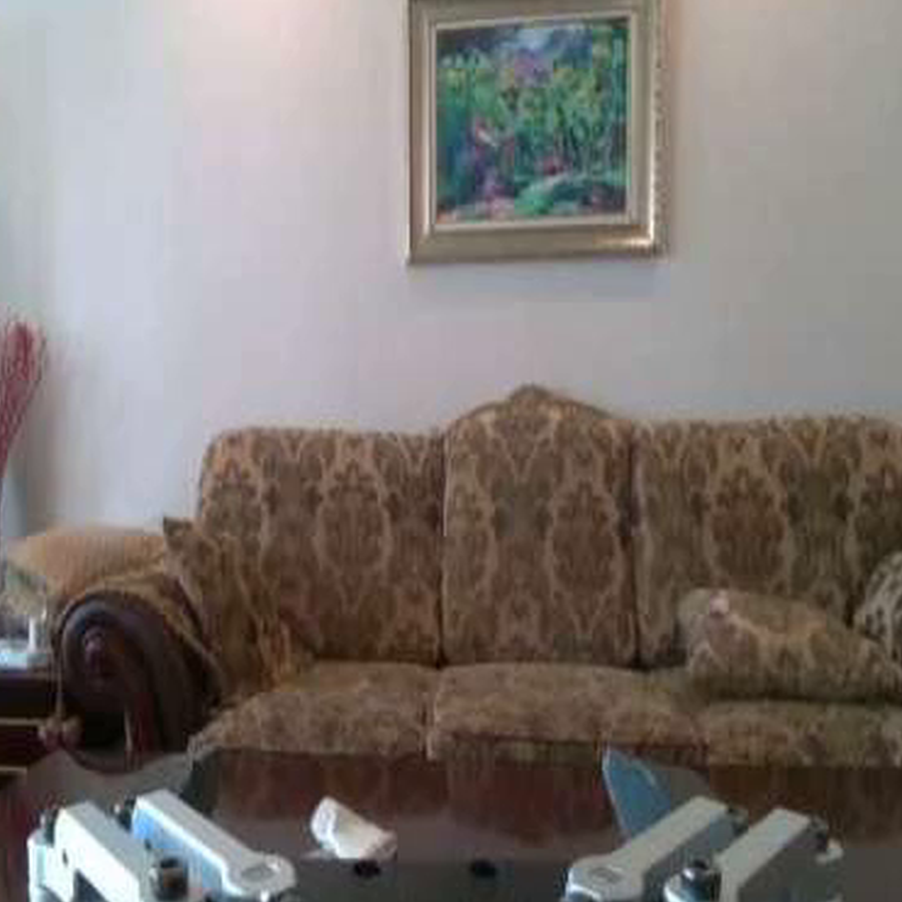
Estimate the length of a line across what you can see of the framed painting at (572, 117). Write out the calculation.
Physical size ≈ 77.0 cm
Edge pixels: (410, 117), (661, 117)
Apparent size = 661 − 410 = 251 px
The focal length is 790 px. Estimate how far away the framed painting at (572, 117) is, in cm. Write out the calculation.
Distance from the camera = focal length × physical size / apparent size = 790 × 77.0 / 251 = 242.4 cm
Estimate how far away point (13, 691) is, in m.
1.870
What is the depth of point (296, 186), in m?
2.593
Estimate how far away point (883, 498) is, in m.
2.065
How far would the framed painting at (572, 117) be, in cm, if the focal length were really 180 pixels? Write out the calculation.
Distance from the camera = focal length × physical size / apparent size = 180 × 77.0 / 251 = 55.2 cm
